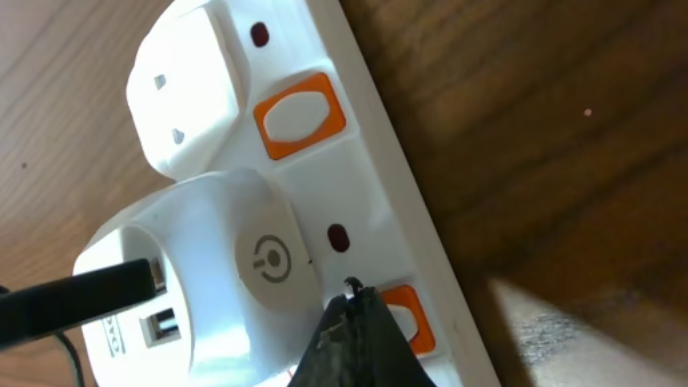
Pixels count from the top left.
point (529, 174) depth estimate: 99 millimeters
point (429, 164) depth estimate: 113 millimeters
point (510, 371) depth estimate: 109 millimeters
point (251, 239) depth estimate: 84 millimeters
point (512, 264) depth estimate: 105 millimeters
point (215, 107) depth estimate: 114 millimeters
depth to point (592, 272): 95 millimeters
